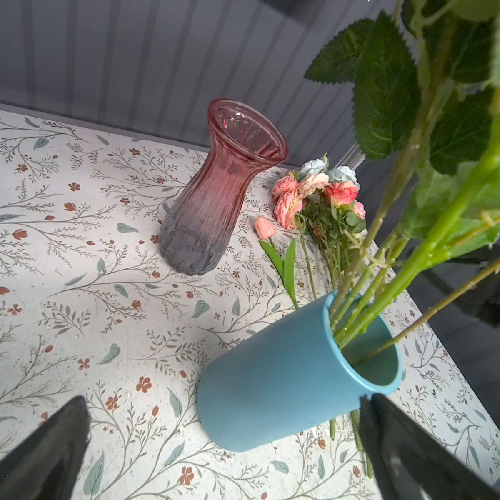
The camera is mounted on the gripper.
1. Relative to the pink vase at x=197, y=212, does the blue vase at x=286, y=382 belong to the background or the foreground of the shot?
The foreground
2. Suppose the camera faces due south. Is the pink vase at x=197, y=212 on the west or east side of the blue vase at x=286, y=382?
East
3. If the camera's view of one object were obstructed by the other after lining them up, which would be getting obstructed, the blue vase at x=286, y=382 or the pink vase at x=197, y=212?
The pink vase
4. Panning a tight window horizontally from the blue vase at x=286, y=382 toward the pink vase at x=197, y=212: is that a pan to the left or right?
Left
